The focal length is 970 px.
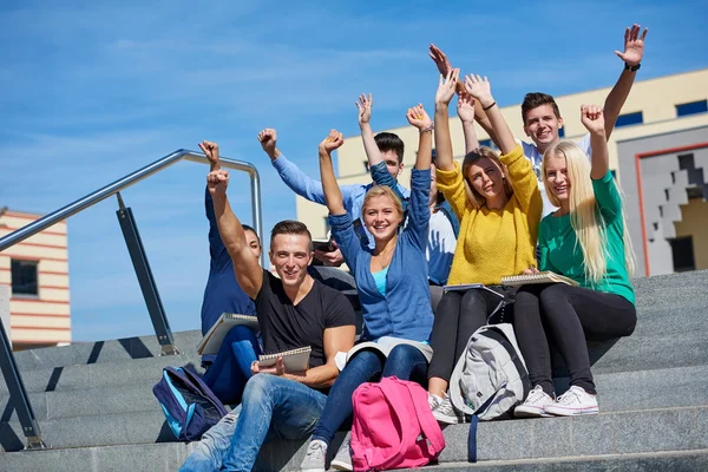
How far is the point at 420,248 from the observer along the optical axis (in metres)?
4.90

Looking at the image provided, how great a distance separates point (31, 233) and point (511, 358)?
311 centimetres

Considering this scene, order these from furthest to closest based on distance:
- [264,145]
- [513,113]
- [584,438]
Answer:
[513,113]
[264,145]
[584,438]

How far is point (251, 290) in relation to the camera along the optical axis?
4.86 metres

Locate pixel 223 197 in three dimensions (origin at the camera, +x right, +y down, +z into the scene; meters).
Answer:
(-0.63, -0.18, 4.69)

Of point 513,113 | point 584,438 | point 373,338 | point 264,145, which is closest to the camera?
point 584,438

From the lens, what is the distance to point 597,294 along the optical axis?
4.41 meters

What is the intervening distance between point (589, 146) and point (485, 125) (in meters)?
0.64

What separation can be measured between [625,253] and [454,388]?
110 cm

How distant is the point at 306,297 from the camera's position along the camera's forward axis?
4.80 m

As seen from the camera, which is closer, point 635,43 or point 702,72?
point 635,43

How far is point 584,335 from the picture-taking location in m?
4.38

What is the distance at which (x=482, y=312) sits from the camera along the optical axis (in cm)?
450

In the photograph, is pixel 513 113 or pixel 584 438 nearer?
pixel 584 438

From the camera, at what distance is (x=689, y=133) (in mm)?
19641

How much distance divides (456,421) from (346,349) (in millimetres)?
772

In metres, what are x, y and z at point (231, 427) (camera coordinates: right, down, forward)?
(-0.56, 0.87, 4.44)

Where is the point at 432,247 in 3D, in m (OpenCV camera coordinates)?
(0.44, 0.06, 5.48)

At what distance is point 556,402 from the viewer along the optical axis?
13.1ft

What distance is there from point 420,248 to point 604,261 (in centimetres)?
91

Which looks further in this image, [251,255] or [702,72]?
[702,72]

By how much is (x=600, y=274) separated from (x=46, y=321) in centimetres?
2931

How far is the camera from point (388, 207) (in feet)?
16.1
